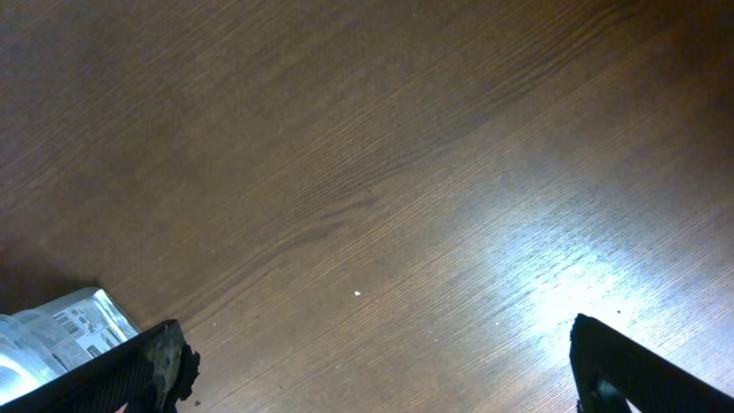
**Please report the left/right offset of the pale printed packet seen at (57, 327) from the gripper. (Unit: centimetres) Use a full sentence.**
The TCP must translate sideways to align with the pale printed packet seen at (57, 327), by 21.6 cm to the left.

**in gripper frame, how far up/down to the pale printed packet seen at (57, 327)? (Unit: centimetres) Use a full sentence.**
In the tool frame, the vertical correction needed to align with the pale printed packet seen at (57, 327) is 11.5 cm down.

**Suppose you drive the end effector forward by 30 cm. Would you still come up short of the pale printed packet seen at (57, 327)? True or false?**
false

